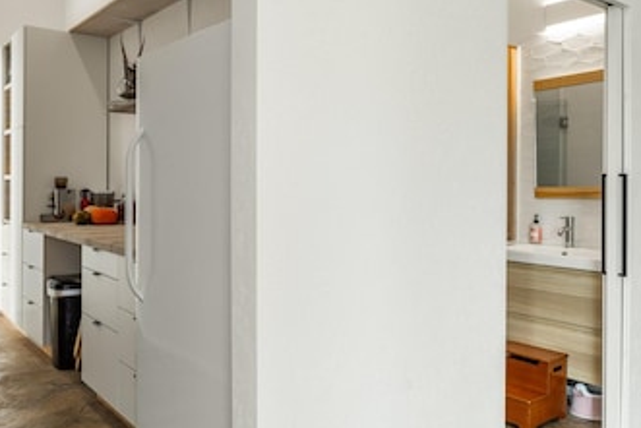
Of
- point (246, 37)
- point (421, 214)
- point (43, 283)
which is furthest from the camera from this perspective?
point (43, 283)

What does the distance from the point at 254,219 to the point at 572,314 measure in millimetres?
2346

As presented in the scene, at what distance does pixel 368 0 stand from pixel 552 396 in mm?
2289

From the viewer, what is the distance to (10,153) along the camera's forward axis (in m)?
5.12

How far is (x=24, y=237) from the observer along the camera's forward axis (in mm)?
4712

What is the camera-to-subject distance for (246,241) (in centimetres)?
153

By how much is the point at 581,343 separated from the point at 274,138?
241 centimetres

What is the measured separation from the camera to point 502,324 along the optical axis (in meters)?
2.12

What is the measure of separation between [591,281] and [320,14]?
7.32ft

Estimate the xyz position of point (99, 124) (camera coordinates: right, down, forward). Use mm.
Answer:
(-1790, -731, 5098)

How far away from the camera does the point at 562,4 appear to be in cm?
375

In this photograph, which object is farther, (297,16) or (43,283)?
(43,283)

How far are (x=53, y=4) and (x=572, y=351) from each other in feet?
17.3

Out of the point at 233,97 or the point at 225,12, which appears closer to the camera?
the point at 233,97

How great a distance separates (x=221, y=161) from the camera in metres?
1.84

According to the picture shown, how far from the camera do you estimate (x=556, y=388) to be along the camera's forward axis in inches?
120

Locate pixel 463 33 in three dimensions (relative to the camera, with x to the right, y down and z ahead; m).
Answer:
(0.47, -0.59, 1.95)

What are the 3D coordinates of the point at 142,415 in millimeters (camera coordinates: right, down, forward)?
(-687, 783, 2429)

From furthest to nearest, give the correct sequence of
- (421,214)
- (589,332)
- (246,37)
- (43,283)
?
(43,283) → (589,332) → (421,214) → (246,37)

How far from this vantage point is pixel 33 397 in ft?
11.6

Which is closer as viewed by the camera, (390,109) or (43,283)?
(390,109)

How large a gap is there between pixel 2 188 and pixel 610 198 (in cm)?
484

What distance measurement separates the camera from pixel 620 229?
2.65 meters
